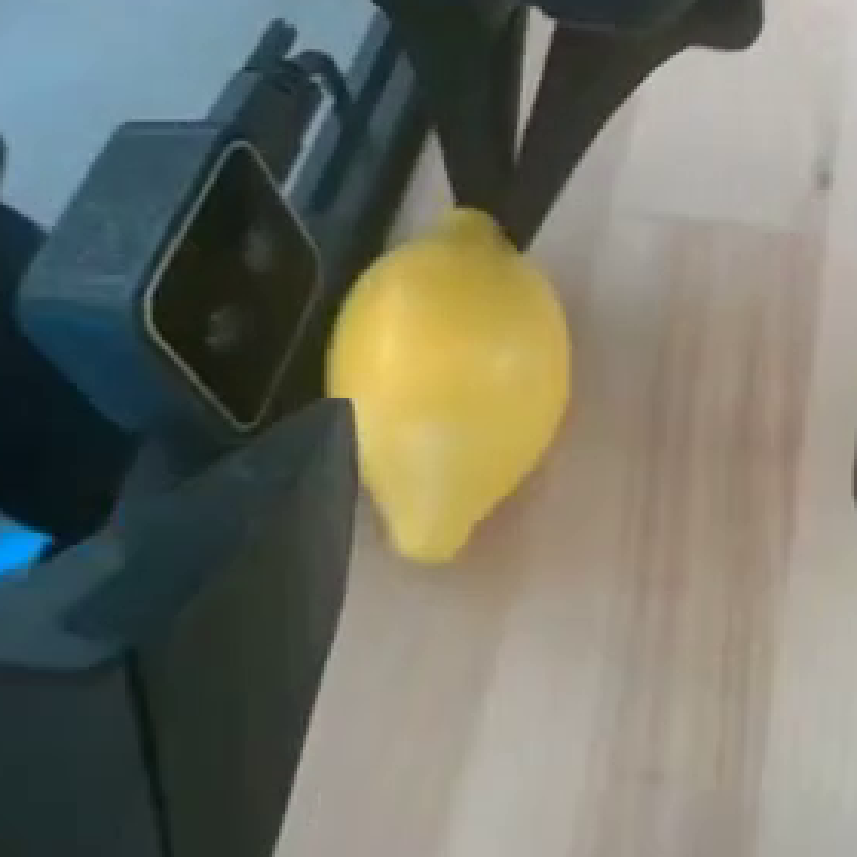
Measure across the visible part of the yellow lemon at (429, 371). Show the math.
Physical size ≈ 4.4 cm
Edge pixels: (345, 294), (535, 468)
Size in pixels = √((535 - 345)² + (468 - 294)²) = 258 px
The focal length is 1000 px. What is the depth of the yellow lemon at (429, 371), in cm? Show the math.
Distance = focal length · physical size / size in pixels = 1000 · 4.4 / 258 = 17.1 cm
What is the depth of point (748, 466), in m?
0.17
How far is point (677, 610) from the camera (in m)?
0.16
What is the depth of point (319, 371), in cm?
19.8
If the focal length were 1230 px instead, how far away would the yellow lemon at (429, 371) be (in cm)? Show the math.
Distance = focal length · physical size / size in pixels = 1230 · 4.4 / 258 = 21.0 cm
